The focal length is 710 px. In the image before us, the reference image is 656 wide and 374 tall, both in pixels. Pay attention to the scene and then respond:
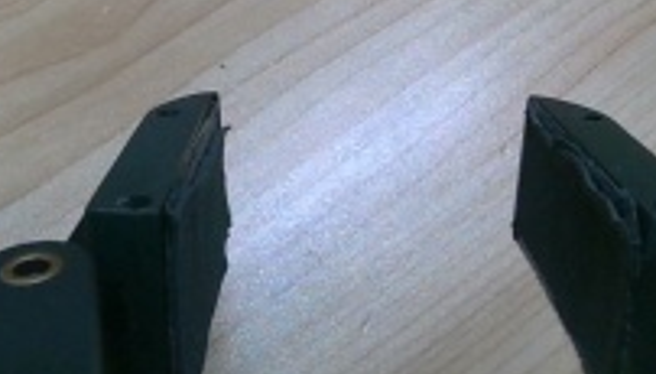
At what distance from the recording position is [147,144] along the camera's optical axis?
9.1cm

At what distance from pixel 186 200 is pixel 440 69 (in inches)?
3.69

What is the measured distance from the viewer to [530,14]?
6.78 inches

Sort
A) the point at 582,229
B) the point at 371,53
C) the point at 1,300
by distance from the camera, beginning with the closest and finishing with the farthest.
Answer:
the point at 1,300 → the point at 582,229 → the point at 371,53

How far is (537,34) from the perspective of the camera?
0.170 metres

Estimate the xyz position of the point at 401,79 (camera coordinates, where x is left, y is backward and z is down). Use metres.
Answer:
(-0.016, -0.158, -0.024)

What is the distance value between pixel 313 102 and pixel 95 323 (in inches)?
3.63

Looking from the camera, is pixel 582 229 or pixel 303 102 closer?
pixel 582 229

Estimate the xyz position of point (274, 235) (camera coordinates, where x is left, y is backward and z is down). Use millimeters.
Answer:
(10, -138, 9)

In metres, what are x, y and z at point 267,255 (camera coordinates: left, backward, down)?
(0.012, -0.136, 0.013)

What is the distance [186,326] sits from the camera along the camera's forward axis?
3.30 inches

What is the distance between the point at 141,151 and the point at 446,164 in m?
0.078

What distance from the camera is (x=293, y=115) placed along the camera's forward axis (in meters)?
0.150

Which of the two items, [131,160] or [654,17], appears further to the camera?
[654,17]

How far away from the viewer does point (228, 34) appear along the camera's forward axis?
15.7cm

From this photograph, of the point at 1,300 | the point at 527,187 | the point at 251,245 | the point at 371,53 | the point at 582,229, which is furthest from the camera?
the point at 371,53

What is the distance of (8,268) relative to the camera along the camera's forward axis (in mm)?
75

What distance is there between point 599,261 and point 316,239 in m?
0.063

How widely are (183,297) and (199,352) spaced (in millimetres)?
11

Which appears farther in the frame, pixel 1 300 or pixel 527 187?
pixel 527 187

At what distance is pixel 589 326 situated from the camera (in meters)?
0.091

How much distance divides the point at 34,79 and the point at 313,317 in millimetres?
75

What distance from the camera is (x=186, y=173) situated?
0.280 ft
